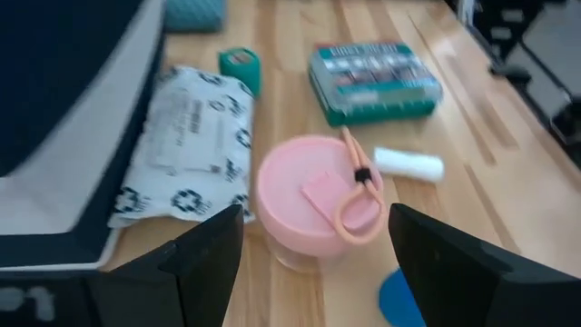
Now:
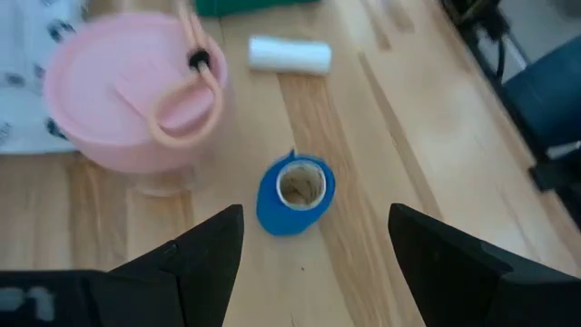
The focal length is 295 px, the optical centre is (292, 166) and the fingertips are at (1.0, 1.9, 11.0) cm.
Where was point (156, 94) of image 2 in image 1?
[337, 201]
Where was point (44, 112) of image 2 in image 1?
[230, 194]
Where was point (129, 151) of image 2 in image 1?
[318, 240]
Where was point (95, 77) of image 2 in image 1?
[289, 180]
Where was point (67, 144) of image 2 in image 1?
[246, 219]
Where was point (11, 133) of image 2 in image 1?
[211, 207]
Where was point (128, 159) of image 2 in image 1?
[314, 246]
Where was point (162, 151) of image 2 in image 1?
[340, 244]
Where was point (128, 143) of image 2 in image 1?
[317, 234]
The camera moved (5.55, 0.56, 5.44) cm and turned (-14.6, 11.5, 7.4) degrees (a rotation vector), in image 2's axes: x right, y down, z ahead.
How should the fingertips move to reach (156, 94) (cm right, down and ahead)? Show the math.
Match in image 1: (337, 201)
Lens distortion: small
Without the rotation = (337, 201) rotated by (14.6, -11.5, -7.4) degrees = (277, 123)
Disparity in x = 277 - 156 = 121 px
Pixels from centre = 277 - 292 = -15 px
Depth = (focal length × move right - pixels from centre × move ahead) / disparity = (295 × 5.55 - (-15) × 5.44) / 121 = (1637.25 - (-81.6)) / 121 = 1718.85 / 121 = 14.2 cm
Right of the camera = (x - centre x) × depth / focal length = (156 - 292) × 14.2 / 295 = -6.5 cm
Down from the camera = (y - centre y) × depth / focal length = (94 - 166) × 14.2 / 295 = -3.5 cm
From the fingertips = (right, down, depth) - fingertips = (-6.5, -3.5, 14.2) - (1.0, 1.9, 11.0) = (-7.5, -5.4, 3.2) cm
Between the fingers? no
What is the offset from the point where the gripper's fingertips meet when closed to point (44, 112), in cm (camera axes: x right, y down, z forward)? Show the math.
Match in image 1: (230, 194)
Lens distortion: small
Without the rotation = (230, 194) rotated by (14.6, -11.5, -7.4) degrees = (163, 130)
Disparity in x = 163 - 44 = 119 px
Pixels from centre = 163 - 292 = -129 px
Depth = (focal length × move right - pixels from centre × move ahead) / disparity = (295 × 5.55 - (-129) × 5.44) / 119 = (1637.25 - (-701.76)) / 119 = 2339.01 / 119 = 19.7 cm
Right of the camera ≈ -16.9 cm
Down from the camera ≈ -3.7 cm
From the fingertips = (right, down, depth) - fingertips = (-16.9, -3.7, 19.7) - (1.0, 1.9, 11.0) = (-17.9, -5.6, 8.7) cm
Between the fingers? no
